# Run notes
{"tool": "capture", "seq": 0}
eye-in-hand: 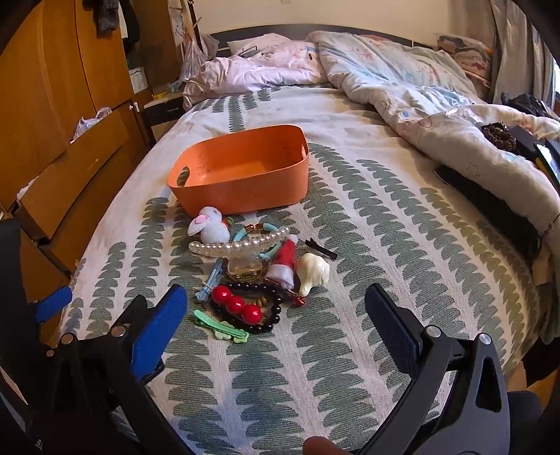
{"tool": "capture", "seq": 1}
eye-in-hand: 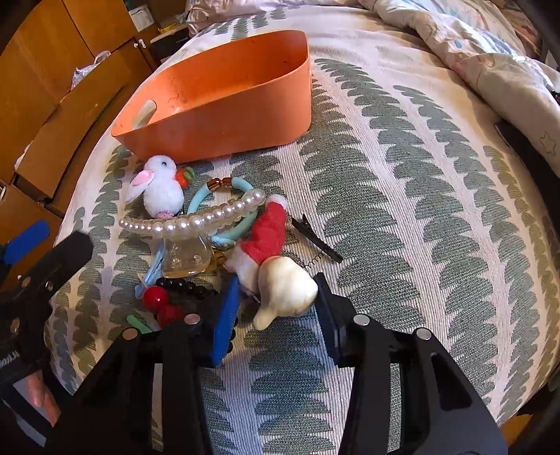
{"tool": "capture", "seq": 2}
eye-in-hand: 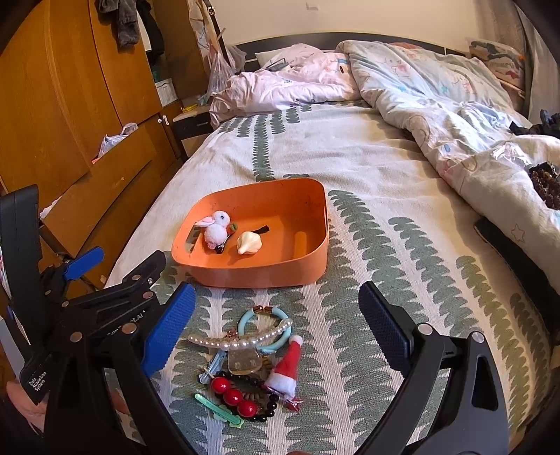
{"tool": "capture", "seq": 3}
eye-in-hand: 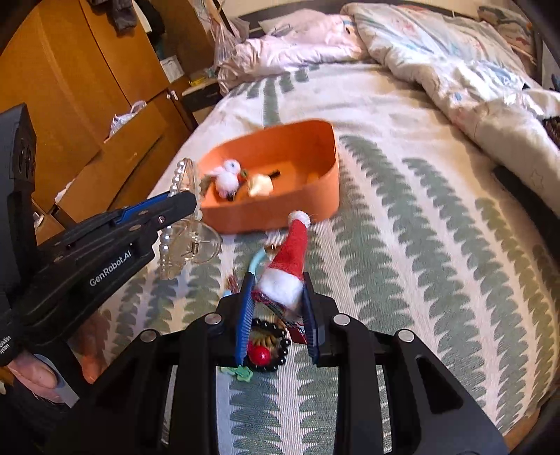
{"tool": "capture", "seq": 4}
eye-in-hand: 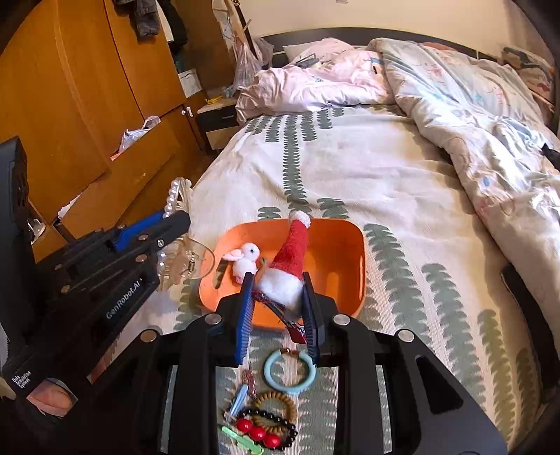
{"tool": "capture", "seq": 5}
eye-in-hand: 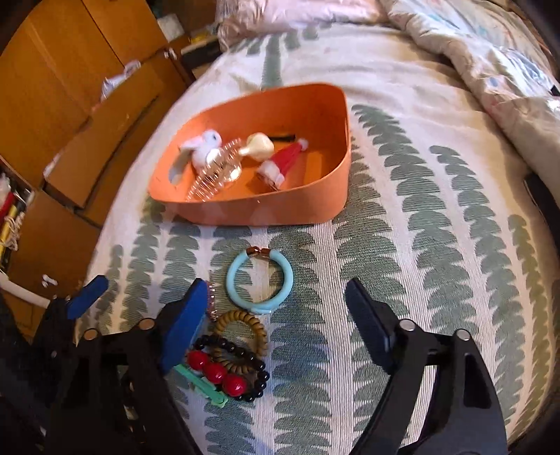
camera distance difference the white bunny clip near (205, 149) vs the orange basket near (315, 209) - 83 millimeters.
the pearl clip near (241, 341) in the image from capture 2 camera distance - 185 millimeters.
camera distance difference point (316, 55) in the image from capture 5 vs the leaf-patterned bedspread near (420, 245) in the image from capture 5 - 243 millimeters.
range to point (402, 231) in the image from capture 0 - 237 millimeters.
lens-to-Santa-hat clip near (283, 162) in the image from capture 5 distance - 211 millimeters.
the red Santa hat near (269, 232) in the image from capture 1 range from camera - 125 millimeters.
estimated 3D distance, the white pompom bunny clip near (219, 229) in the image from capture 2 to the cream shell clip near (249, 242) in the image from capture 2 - 59 millimeters.
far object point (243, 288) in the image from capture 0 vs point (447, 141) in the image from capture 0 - Point (447, 141) in the image from capture 0.
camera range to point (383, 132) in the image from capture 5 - 203 millimeters.
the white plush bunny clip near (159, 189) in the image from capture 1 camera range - 151 millimeters.
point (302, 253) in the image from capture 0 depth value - 240 millimeters.
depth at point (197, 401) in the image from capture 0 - 131 millimeters.
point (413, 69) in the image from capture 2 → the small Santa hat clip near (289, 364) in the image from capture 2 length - 1287 millimeters.
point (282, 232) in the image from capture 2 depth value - 327 millimeters.
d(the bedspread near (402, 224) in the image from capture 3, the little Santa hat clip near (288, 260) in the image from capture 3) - 158 millimeters.
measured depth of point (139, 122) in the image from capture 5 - 856 millimeters.
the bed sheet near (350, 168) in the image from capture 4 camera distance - 458 millimeters.
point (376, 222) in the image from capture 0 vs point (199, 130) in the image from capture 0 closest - Point (376, 222) in the image from capture 0.
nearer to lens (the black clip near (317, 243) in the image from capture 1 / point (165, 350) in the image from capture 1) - Point (165, 350) in the image from capture 1.
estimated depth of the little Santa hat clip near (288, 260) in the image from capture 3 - 111 millimeters.
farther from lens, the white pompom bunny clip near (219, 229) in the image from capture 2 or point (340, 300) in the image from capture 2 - The white pompom bunny clip near (219, 229) in the image from capture 2.
